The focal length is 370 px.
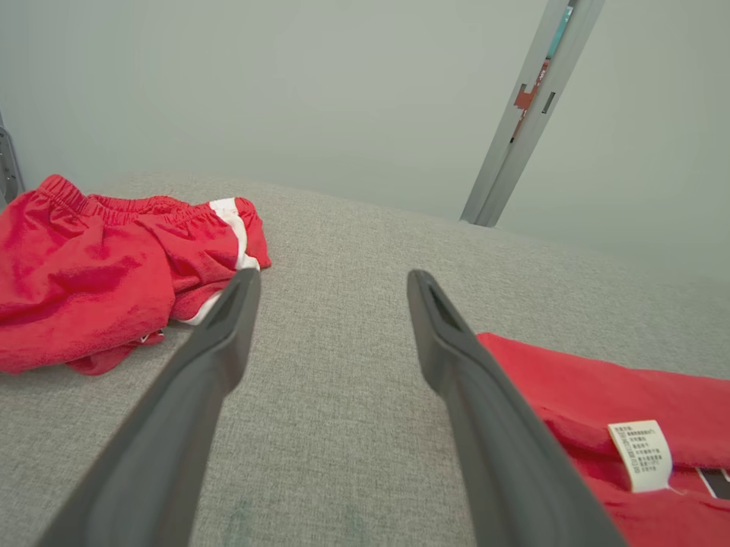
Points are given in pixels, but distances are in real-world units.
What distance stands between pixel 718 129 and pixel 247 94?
0.819m

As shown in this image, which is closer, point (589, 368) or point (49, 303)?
point (49, 303)

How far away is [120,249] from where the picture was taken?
0.668ft

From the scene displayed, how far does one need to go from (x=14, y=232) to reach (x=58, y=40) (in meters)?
0.631

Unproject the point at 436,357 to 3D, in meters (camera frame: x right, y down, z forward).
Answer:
(0.015, 0.018, 0.084)

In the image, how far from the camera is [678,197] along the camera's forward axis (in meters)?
0.743

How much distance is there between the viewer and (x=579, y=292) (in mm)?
363

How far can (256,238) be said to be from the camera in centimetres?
28.1

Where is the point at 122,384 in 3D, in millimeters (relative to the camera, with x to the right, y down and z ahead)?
(-129, 60, 184)

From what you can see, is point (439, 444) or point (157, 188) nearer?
point (439, 444)

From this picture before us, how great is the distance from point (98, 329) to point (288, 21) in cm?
59.2

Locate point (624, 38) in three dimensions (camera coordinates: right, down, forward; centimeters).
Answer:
(40.3, -36.7, 59.6)

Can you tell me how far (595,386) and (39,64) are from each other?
0.939 m

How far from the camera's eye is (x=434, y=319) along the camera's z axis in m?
0.088

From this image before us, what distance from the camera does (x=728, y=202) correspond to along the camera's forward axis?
2.453 ft

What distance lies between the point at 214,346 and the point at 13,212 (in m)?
0.243

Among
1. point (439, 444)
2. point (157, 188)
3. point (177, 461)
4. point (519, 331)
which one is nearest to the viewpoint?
point (177, 461)

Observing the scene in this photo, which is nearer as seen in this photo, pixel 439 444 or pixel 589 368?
pixel 439 444

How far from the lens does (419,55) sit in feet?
1.980

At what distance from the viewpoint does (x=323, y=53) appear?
601 mm

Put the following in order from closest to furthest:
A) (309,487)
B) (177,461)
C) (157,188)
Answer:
(177,461) → (309,487) → (157,188)

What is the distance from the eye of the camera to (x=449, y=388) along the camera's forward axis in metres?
0.080
